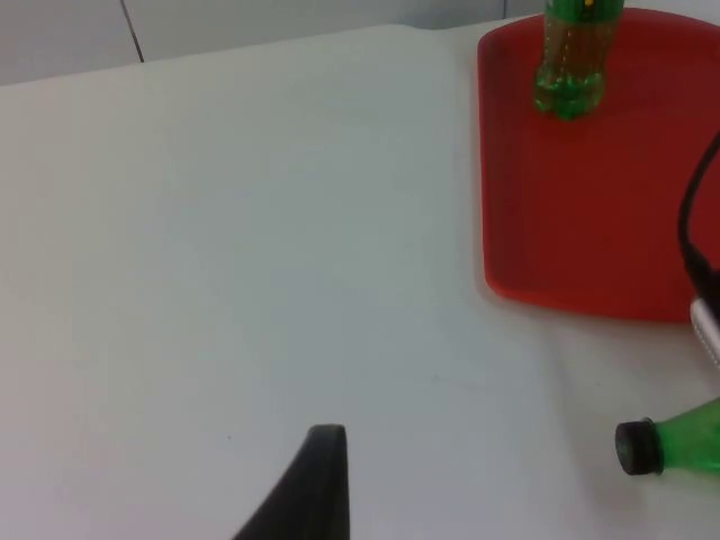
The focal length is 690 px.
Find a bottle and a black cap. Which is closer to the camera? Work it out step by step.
Bottle: pixel (581, 27), depth ~ 55.2 cm
Black cap: pixel (638, 449), depth ~ 39.7 cm
Comparison: 39.7 < 55.2
Closer to the camera: black cap
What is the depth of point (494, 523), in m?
0.40
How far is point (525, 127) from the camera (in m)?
0.62
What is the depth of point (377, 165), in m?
0.60
